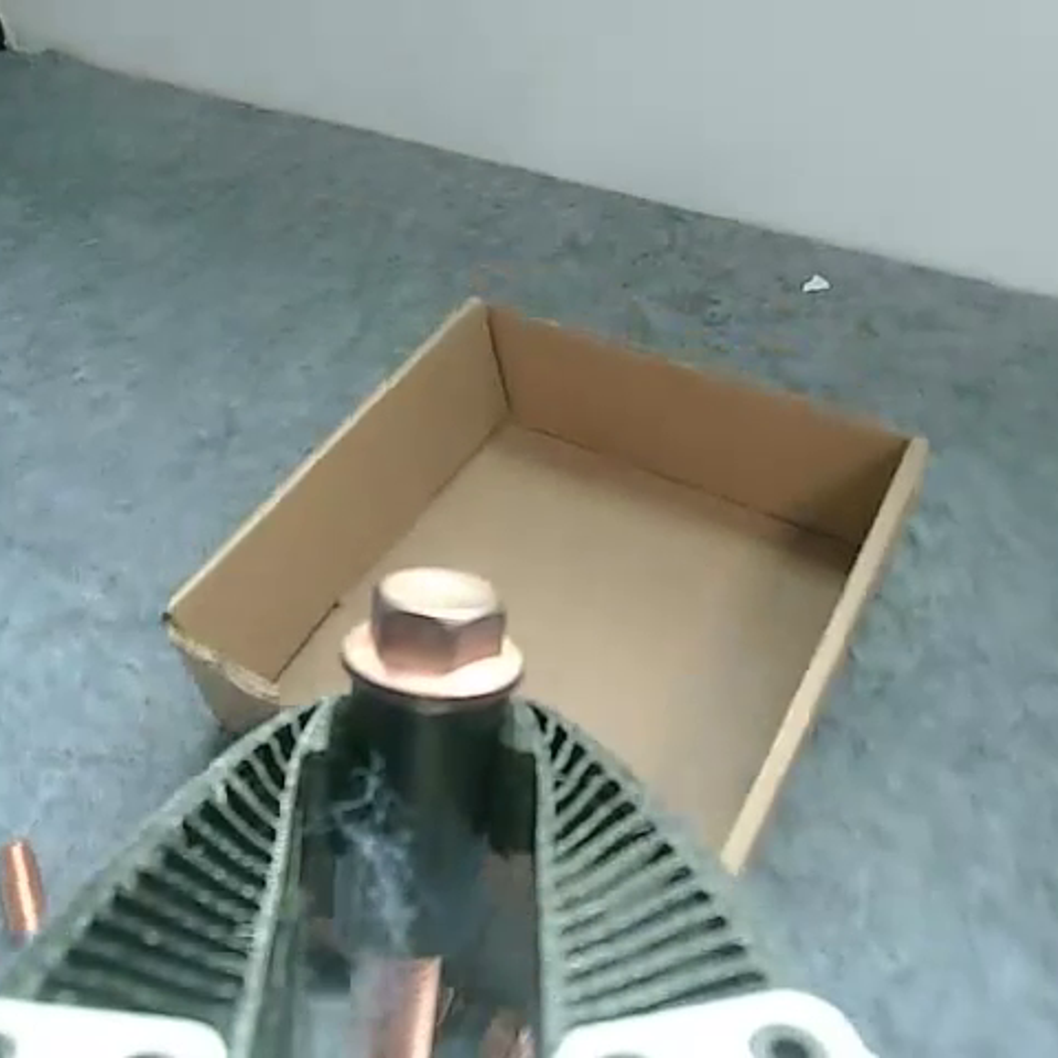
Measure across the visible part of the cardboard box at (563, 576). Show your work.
Real size ≈ 15.4 cm
Edges: (279, 491), (840, 660)
Apparent size = √((840 − 279)² + (660 − 491)²) = 586 px
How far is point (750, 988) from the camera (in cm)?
8.0
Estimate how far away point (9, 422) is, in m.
0.394
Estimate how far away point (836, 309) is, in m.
0.395
